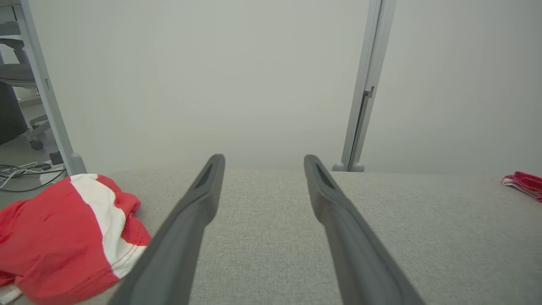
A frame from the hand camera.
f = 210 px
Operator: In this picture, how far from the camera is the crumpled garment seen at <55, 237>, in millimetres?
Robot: 210
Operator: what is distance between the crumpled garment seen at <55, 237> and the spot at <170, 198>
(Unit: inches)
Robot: 5.5
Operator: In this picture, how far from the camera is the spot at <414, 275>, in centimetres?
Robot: 21.0
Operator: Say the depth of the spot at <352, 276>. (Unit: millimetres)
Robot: 56
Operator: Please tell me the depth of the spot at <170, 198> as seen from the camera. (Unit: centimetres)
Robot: 32.9
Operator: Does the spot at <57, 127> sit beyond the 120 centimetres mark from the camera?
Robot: No.
